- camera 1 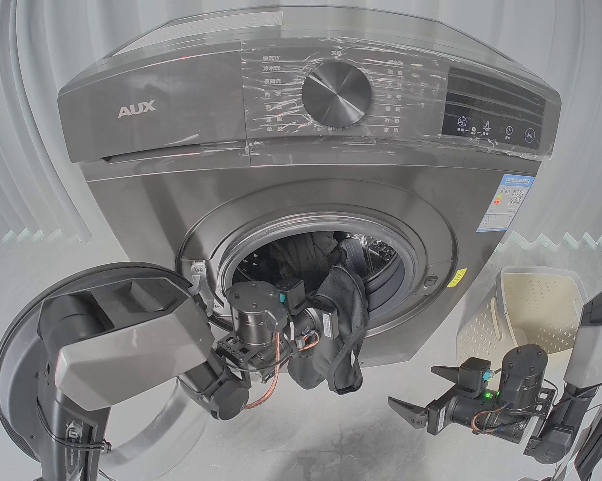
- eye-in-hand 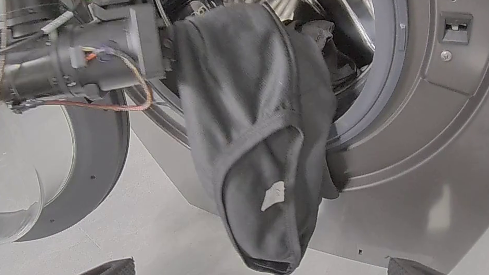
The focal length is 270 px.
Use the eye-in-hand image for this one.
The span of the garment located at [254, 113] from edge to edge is 13.3 centimeters.
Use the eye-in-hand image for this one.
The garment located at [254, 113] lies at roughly 22.3 centimeters from the camera.
